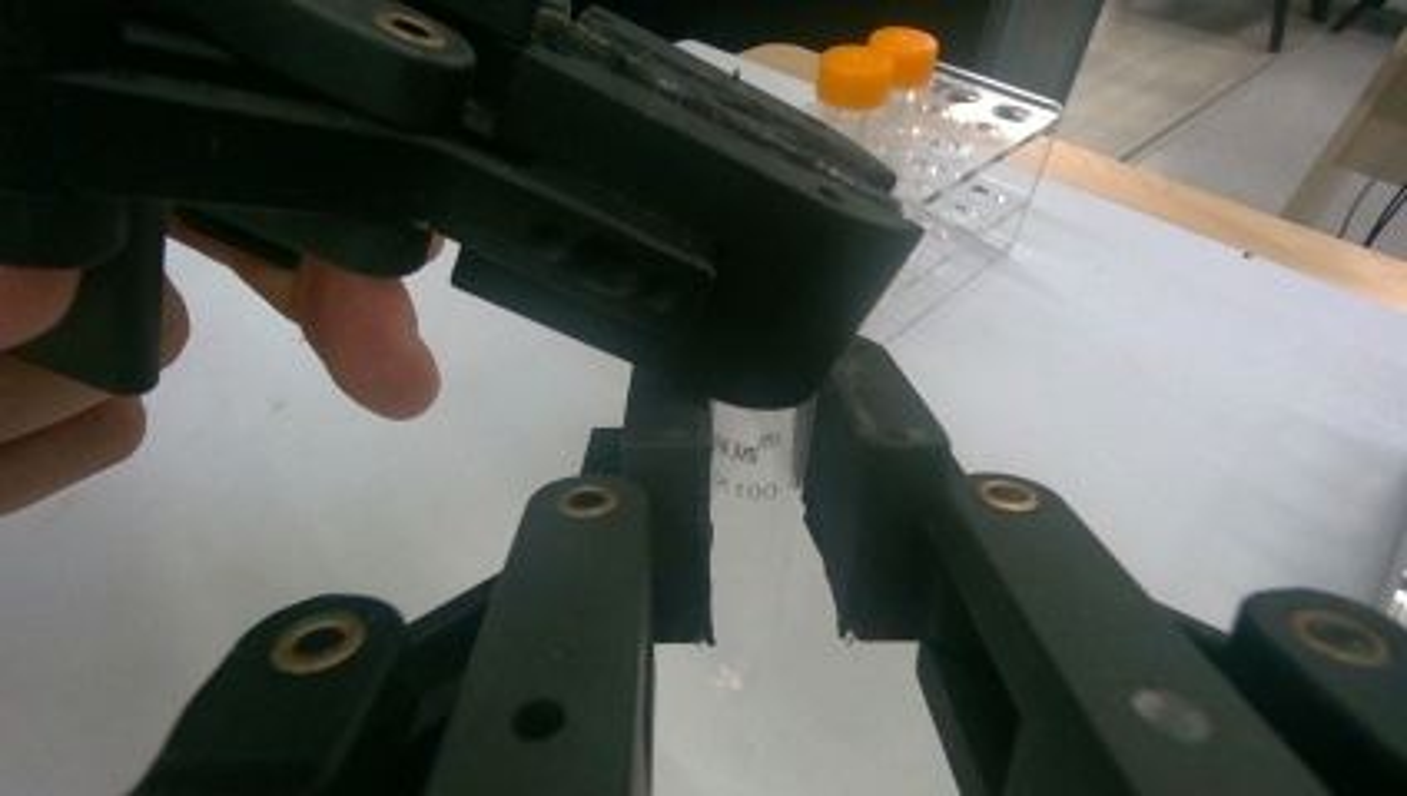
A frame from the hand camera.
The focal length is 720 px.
(1) Looking at the orange cap @ <857, 67>, how wide is it (centimetres)? Return JSON.
Solution: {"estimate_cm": 2.0}
(2) How far does the camera sit from the orange cap @ <857, 67> (centimetres)? Return JSON.
Solution: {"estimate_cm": 20.1}
